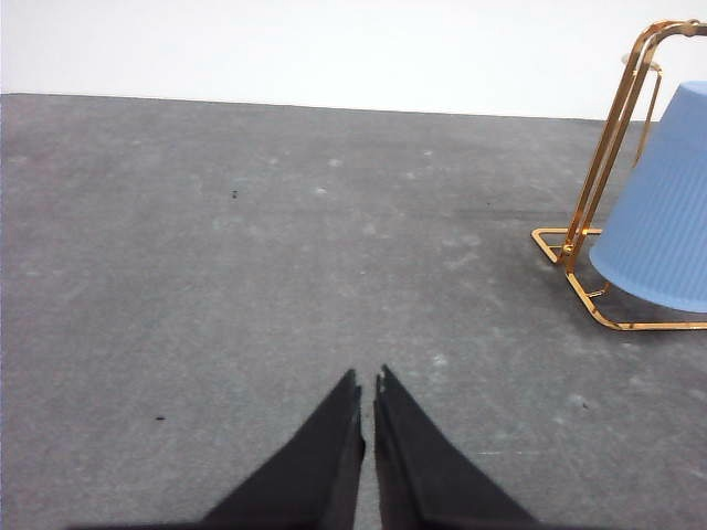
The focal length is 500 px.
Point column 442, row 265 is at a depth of 38.1 centimeters.
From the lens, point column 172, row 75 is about 64.9 centimeters away.
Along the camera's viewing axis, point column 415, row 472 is 8.1 centimeters out.
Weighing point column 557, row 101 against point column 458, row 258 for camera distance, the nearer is point column 458, row 258.
